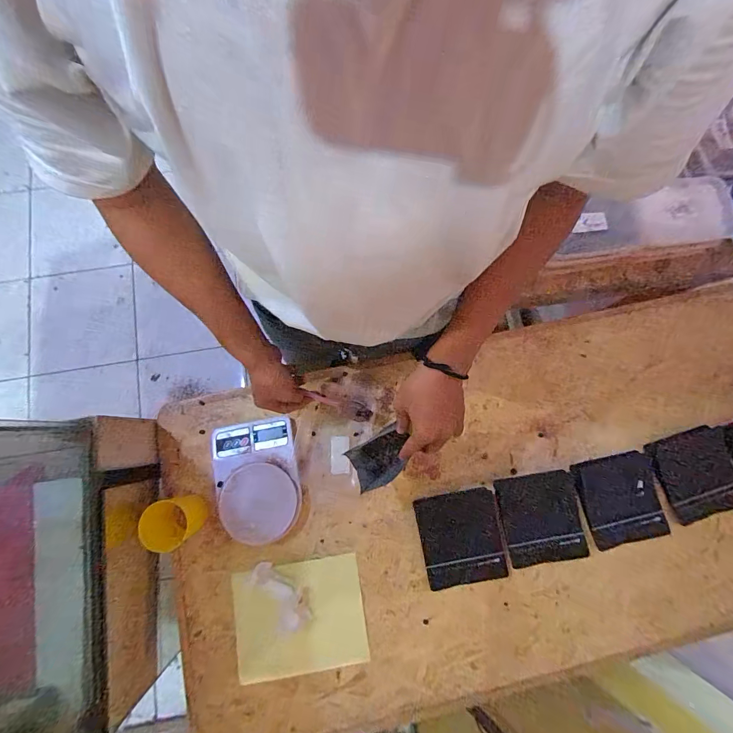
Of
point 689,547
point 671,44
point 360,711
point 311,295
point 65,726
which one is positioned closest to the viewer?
point 671,44

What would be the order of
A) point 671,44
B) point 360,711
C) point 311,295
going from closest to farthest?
point 671,44 → point 311,295 → point 360,711

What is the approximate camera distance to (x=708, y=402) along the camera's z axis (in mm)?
688

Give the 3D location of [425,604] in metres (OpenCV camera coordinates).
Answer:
(0.097, 0.399, 0.610)

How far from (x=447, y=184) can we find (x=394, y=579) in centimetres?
61.7

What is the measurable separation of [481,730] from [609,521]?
699mm

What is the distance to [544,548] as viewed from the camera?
62.3 centimetres

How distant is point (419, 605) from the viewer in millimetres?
611

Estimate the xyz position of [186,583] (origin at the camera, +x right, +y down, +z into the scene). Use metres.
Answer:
(-0.305, 0.366, 0.615)

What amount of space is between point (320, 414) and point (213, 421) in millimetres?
191

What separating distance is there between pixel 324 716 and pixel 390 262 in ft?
2.326

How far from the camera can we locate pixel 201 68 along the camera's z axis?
0.162 meters

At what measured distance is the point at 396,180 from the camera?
22.9 centimetres

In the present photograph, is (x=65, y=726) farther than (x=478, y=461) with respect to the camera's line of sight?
No

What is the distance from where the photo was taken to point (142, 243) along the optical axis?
1.306ft

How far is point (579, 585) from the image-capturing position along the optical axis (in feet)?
2.004

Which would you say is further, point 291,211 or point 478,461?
point 478,461

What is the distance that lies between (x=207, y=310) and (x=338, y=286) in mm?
216

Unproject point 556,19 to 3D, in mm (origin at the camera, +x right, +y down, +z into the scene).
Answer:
(81, -148, 154)

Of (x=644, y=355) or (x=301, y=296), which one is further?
(x=644, y=355)

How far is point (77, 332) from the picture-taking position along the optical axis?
55.24 inches

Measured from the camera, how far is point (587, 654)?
0.607 meters

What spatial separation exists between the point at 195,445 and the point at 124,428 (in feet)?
0.384
